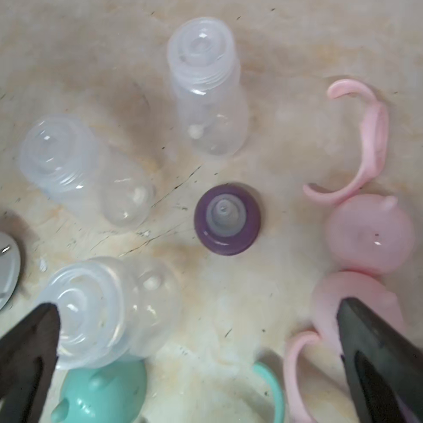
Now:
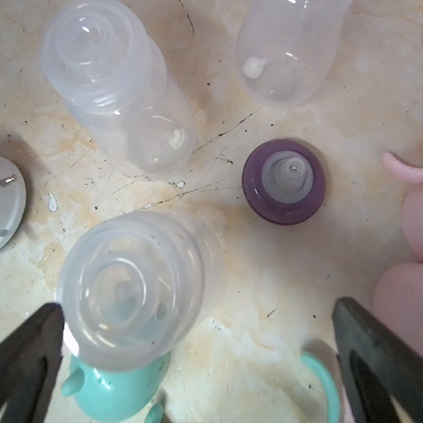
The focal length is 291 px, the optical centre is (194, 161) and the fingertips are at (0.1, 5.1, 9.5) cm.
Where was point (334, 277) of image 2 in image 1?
[276, 294]
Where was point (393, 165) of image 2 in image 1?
[310, 193]
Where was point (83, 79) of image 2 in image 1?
[48, 170]
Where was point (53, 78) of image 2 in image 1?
[26, 173]
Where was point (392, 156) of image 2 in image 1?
[308, 186]
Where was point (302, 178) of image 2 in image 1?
[234, 214]
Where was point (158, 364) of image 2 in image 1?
[131, 386]
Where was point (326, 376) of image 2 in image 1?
[273, 381]
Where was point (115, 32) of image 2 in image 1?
[66, 136]
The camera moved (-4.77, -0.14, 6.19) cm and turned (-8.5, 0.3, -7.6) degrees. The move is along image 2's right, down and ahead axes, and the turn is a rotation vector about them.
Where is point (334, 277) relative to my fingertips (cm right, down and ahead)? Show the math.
Match in image 1: (276, 294)
Lens distortion: small
Corrected for the turn = (276, 294) rotated by (8.5, -0.3, 7.6) degrees = (255, 254)
Shift in x = 255 - 334 = -79 px
Pixels from centre = 255 - 194 = 61 px
Depth = (focal length · move right - pixels from centre · move ahead) / shift = (291 · (-4.77) - 61 · 6.19) / (-79) = (-1388.07 - 377.59) / (-79) = -1765.66 / (-79) = 22.4 cm
Right of the camera ≈ 10.8 cm
Down from the camera ≈ 8.4 cm
From the fingertips = (right, down, depth) - fingertips = (10.8, 8.4, 22.4) - (0.1, 5.1, 9.5) = (10.7, 3.3, 12.9) cm
Would the fingertips close on that exact spot? no
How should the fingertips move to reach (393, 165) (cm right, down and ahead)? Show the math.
Match in image 1: (310, 193)
Lens distortion: small
Corrected for the turn = (310, 193) rotated by (8.5, -0.3, 7.6) degrees = (305, 165)
Shift in x = 305 - 393 = -88 px
Pixels from centre = 305 - 194 = 111 px
Depth = (focal length · move right - pixels from centre · move ahead) / shift = (291 · (-4.77) - 111 · 6.19) / (-88) = (-1388.07 - 687.09) / (-88) = -2075.16 / (-88) = 23.6 cm
Right of the camera = (x - centre x) · depth / focal length = (393 - 194) · 23.6 / 291 = 16.1 cm
Down from the camera = (y - centre y) · depth / focal length = (165 - 161) · 23.6 / 291 = 0.3 cm
From the fingertips = (right, down, depth) - fingertips = (16.1, 0.3, 23.6) - (0.1, 5.1, 9.5) = (16.0, -4.8, 14.1) cm
Would the fingertips close on that exact spot? no
